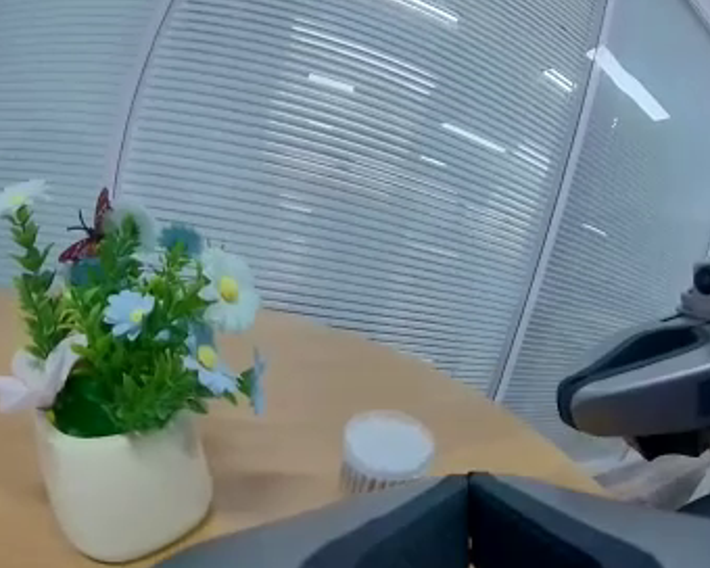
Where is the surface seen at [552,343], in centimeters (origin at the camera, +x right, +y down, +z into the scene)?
(62.3, 19.1, 85.9)

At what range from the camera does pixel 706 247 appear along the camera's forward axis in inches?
34.56

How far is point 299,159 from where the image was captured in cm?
68.5

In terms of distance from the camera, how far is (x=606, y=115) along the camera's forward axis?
2.308 feet

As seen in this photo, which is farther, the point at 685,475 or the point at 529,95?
the point at 685,475

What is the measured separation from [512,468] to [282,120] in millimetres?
740

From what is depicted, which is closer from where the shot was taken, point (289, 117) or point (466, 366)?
point (289, 117)

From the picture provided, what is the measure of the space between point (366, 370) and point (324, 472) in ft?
0.71

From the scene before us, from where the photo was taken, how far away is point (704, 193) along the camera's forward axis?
808 millimetres

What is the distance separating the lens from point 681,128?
734mm

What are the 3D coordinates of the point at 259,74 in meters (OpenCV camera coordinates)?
(-0.223, -0.439, 0.635)

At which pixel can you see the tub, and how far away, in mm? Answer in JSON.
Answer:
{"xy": [389, 447], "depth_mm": 174}

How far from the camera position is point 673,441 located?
0.11m

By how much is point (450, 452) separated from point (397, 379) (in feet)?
0.53

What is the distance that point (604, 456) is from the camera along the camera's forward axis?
1094 mm

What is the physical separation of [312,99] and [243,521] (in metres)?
0.72

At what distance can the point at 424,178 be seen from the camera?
2.345ft

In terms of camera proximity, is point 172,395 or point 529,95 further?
point 529,95
